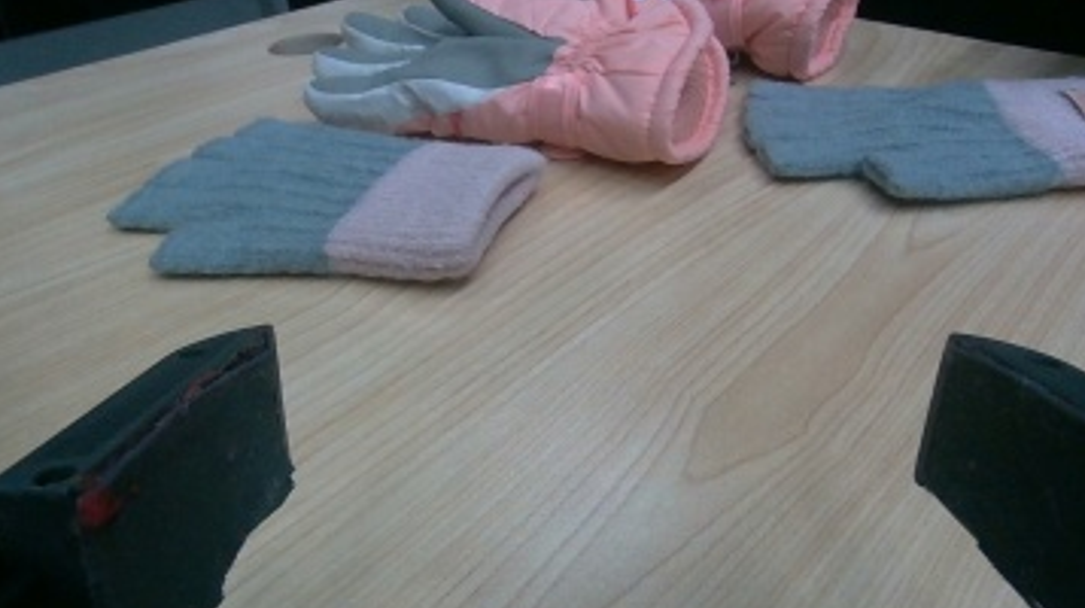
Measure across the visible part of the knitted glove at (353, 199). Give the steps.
Actual span ≈ 15.4 cm
Opposite edges: (138, 194), (521, 204)
Span in pixels = √((521 − 138)² + (204 − 194)²) = 383 px
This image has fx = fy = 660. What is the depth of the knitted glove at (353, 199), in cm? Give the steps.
Depth = focal length × actual span / span in pixels = 660 × 15.4 / 383 = 26.5 cm
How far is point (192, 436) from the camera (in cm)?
7.4
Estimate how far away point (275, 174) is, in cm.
26.4
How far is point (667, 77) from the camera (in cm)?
24.8
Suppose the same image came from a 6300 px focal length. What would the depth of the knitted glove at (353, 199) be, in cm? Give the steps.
Depth = focal length × actual span / span in pixels = 6300 × 15.4 / 383 = 253.3 cm
